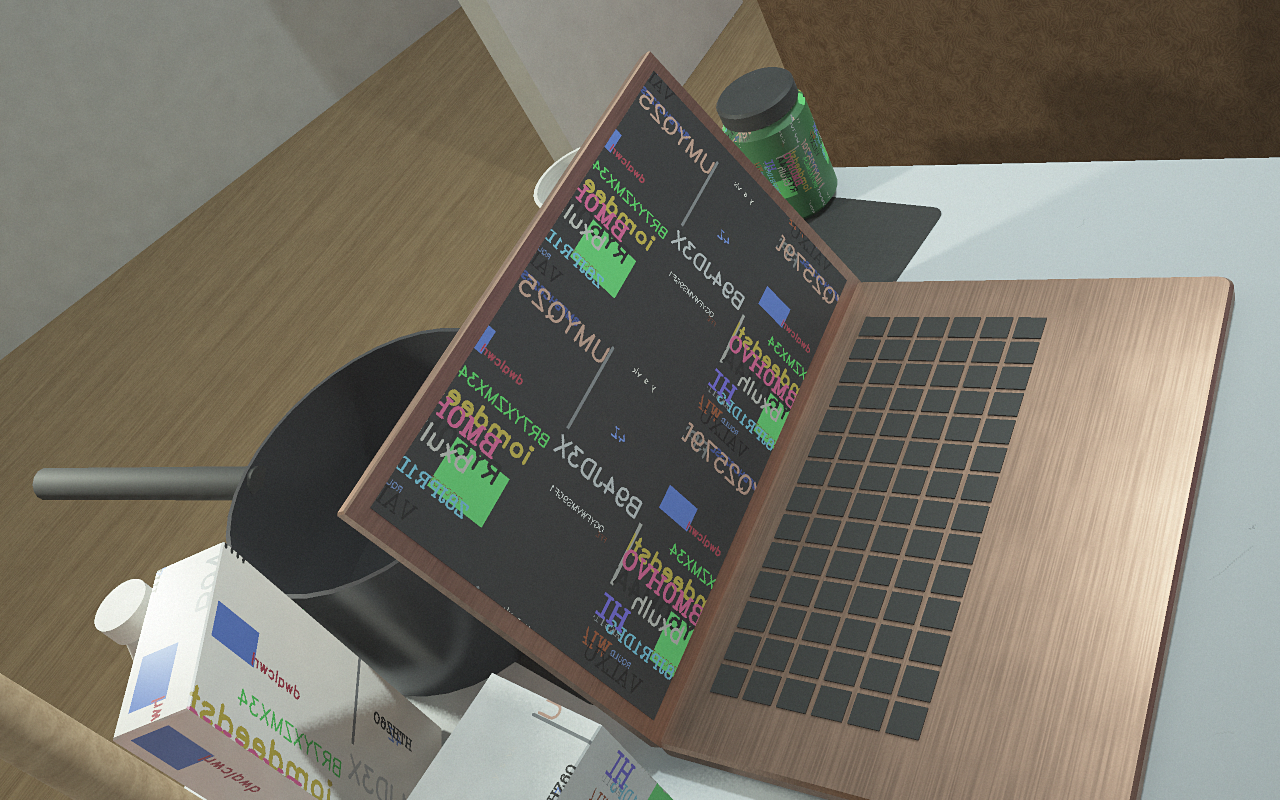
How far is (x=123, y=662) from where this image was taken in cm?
221.7

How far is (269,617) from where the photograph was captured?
533mm

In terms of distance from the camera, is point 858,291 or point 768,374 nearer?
point 768,374

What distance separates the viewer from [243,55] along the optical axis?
11.594ft

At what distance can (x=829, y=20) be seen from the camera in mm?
1094

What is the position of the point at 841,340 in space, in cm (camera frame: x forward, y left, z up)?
(69.9, -12.6, 3.7)

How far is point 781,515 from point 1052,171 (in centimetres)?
30.9

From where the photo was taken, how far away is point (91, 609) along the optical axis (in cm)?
238.8

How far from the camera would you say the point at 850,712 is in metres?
0.529

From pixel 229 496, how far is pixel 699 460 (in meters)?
0.306

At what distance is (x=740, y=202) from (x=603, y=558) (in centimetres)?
24.0

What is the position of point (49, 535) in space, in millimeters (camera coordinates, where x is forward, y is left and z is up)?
(2670, 1409, -323)

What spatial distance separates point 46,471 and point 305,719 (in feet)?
1.128

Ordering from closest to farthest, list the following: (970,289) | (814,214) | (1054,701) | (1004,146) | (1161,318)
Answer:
(1054,701), (1161,318), (970,289), (814,214), (1004,146)

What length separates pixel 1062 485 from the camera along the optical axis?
0.561m

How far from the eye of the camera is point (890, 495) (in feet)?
1.980

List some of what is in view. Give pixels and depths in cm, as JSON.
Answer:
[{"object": "jar", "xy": [779, 136], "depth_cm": 76.4}, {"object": "box", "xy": [262, 696], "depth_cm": 50.4}]

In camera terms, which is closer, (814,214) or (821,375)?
(821,375)
